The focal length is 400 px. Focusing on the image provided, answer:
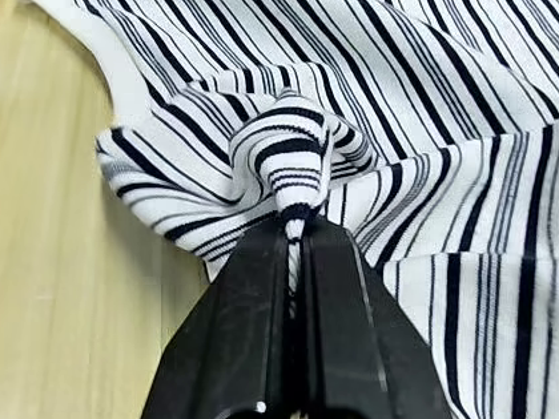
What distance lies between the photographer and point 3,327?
0.147m

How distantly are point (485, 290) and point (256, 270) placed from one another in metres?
0.069

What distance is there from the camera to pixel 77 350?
0.137 m

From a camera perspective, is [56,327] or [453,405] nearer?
[453,405]

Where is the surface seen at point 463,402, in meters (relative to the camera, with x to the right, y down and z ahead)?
(0.047, 0.049, 0.102)

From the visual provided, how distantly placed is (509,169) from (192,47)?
0.144 m

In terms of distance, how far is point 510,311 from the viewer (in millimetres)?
102

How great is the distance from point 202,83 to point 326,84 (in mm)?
51

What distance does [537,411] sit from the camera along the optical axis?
0.322 feet

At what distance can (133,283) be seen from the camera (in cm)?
14.2

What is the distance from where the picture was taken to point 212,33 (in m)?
0.192

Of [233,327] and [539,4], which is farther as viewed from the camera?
[539,4]

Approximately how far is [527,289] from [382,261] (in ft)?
0.122

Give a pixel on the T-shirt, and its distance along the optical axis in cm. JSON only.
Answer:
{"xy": [438, 59], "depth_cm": 15.8}

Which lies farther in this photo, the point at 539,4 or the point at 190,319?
the point at 539,4

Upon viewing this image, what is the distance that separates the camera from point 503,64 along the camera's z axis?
0.162 m

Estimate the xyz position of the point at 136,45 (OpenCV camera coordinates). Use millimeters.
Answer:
(-66, -76, 191)

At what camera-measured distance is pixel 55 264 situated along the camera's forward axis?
0.152 m
